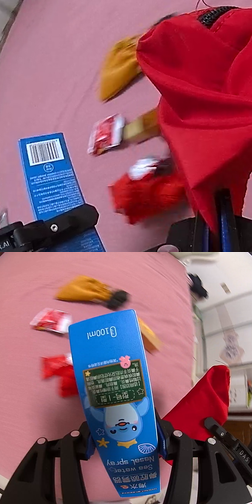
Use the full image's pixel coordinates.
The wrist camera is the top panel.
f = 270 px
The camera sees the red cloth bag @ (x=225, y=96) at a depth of 12.1 centimeters.
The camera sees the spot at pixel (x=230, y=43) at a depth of 13.1 centimeters.
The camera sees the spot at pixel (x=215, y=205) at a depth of 11.0 centimeters.
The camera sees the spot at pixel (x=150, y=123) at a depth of 39.1 centimeters.
